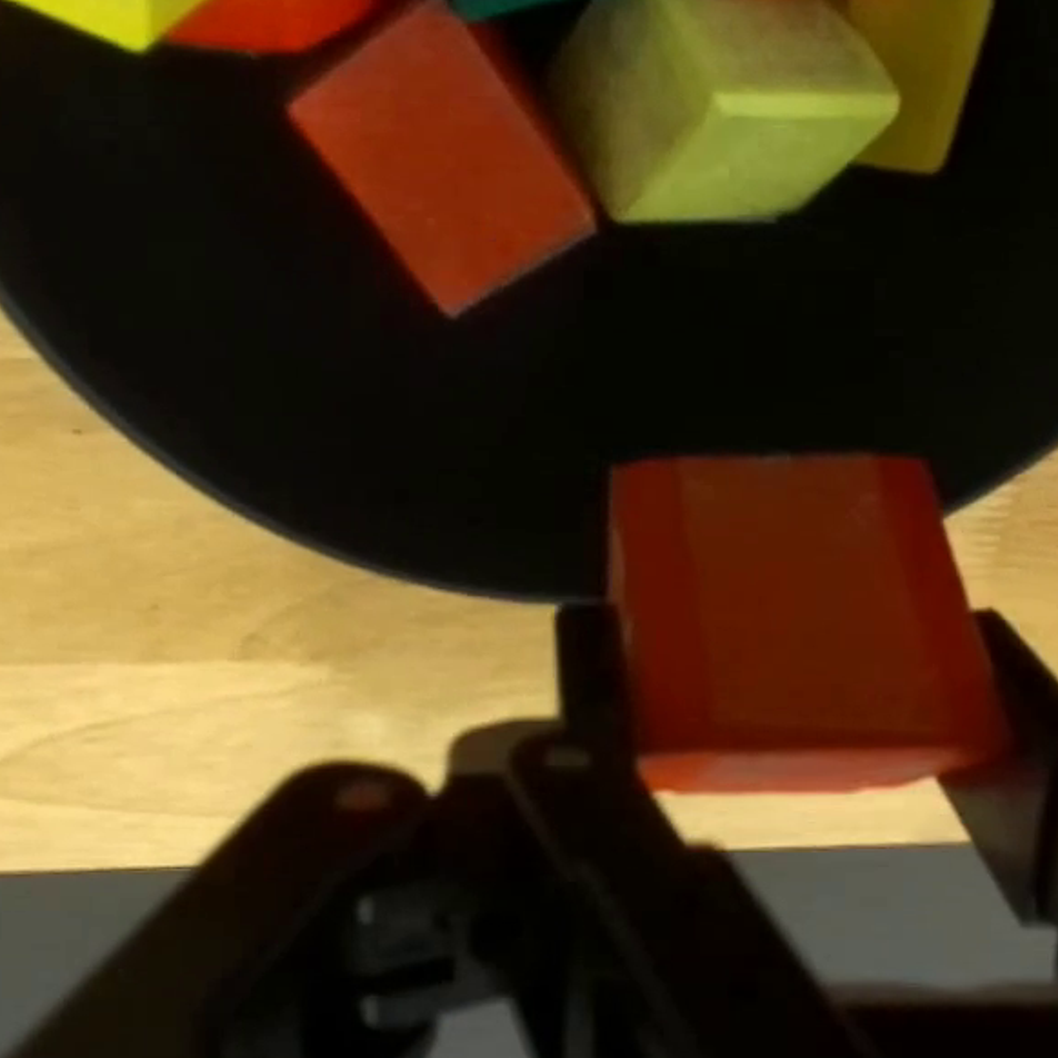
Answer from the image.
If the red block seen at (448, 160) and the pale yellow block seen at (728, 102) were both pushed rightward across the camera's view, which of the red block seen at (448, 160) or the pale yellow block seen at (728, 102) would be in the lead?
The pale yellow block.
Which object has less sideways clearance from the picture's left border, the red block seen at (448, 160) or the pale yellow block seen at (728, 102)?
The red block.
